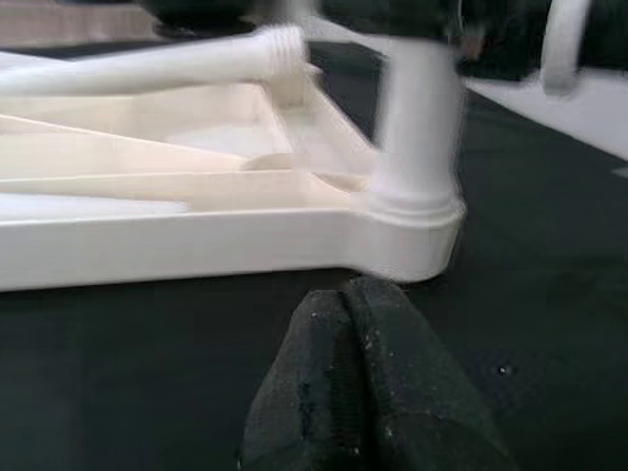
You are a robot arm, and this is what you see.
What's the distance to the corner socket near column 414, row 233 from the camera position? 252 mm or so.
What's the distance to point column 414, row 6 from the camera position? 190 mm or so.
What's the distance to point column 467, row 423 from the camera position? 60 mm or so.
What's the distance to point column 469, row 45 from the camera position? 195 mm or so.
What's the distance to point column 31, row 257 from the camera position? 224 mm or so.
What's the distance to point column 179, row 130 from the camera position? 430 mm or so.
